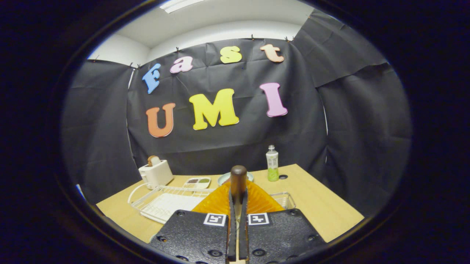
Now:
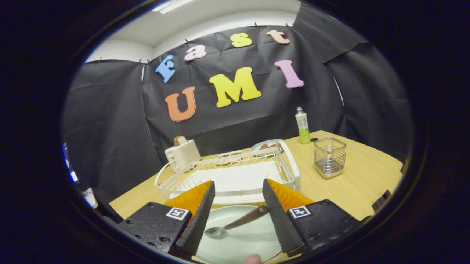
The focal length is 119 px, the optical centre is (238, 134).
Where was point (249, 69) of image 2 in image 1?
[231, 91]
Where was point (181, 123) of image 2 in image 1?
[158, 139]
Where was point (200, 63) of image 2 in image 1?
[184, 78]
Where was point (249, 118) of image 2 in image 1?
[223, 144]
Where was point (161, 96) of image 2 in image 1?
[143, 108]
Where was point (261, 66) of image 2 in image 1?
[245, 88]
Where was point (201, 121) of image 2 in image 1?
[177, 140]
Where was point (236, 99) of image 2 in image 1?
[213, 124]
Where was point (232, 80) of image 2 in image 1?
[211, 102]
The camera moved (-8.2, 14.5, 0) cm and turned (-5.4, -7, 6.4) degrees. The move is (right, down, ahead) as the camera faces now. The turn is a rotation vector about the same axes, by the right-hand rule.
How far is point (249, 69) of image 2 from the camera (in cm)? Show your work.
Same point in image 1: (231, 91)
Lens distortion: too large to triangulate
Depth ≈ 80.2 cm
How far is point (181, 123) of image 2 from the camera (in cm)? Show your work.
Same point in image 1: (158, 139)
Lens distortion: too large to triangulate
Depth ≈ 91.2 cm
